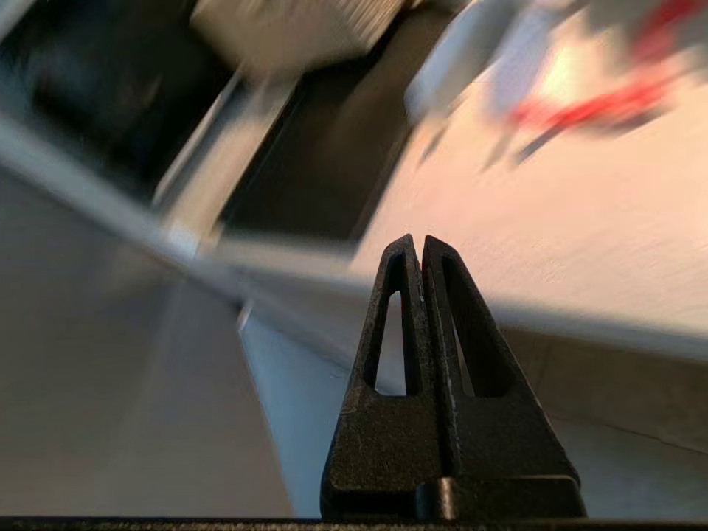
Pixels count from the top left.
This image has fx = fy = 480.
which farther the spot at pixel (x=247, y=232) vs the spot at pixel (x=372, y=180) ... The spot at pixel (x=247, y=232)
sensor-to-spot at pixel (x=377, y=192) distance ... 52.8cm
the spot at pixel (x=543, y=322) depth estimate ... 34.6cm
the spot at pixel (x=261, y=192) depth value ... 68.9cm
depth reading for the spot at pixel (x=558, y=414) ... 110.6cm
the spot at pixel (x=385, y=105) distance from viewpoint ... 60.4cm
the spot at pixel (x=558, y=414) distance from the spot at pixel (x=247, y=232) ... 87.3cm
